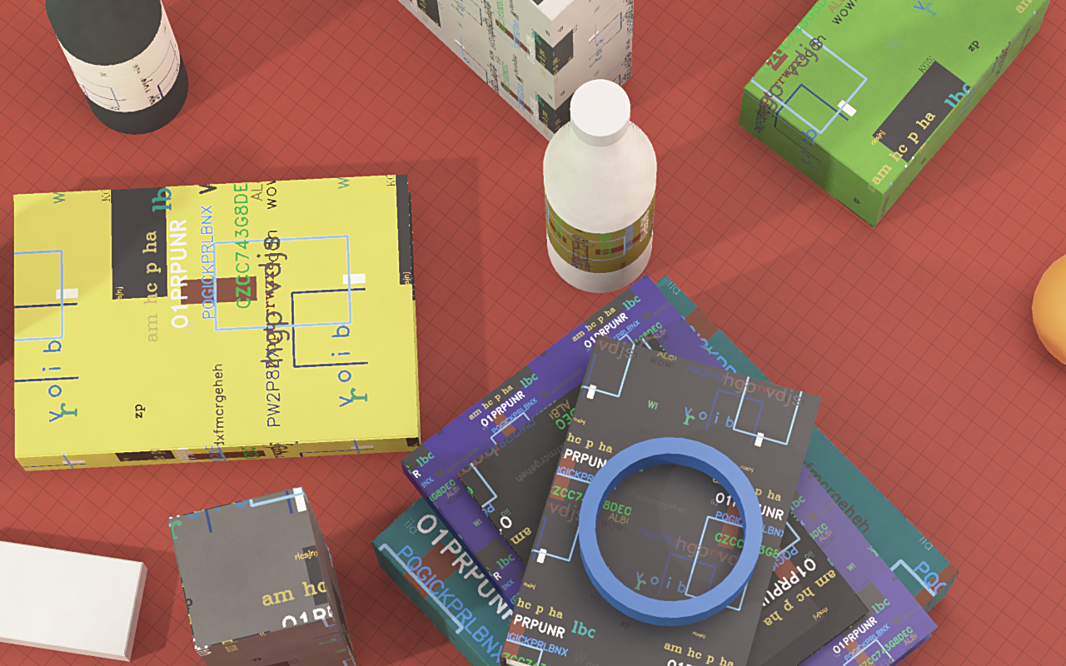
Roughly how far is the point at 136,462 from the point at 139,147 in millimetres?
188

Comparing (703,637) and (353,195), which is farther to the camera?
(353,195)

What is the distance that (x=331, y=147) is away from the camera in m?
1.792

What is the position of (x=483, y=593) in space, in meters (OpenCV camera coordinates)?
(-0.026, 0.138, 1.650)

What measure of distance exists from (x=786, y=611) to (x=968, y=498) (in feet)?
0.576

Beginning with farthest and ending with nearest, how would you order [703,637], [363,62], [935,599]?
[363,62] > [935,599] > [703,637]

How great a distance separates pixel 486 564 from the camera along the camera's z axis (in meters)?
1.624

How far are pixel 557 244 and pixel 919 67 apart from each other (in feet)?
0.741

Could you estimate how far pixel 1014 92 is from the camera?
70.58 inches

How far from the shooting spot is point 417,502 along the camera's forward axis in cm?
166.4

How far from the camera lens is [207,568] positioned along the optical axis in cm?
154.2

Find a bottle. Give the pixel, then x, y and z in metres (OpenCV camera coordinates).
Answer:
(600,191), at (0.035, -0.073, 1.613)

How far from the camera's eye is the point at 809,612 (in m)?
1.605

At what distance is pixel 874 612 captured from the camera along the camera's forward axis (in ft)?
5.293

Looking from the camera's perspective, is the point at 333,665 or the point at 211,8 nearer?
the point at 333,665

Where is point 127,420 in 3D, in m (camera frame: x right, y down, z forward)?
(-0.225, 0.049, 1.717)

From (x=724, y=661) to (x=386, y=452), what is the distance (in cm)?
27.0

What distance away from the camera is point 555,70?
5.463 feet
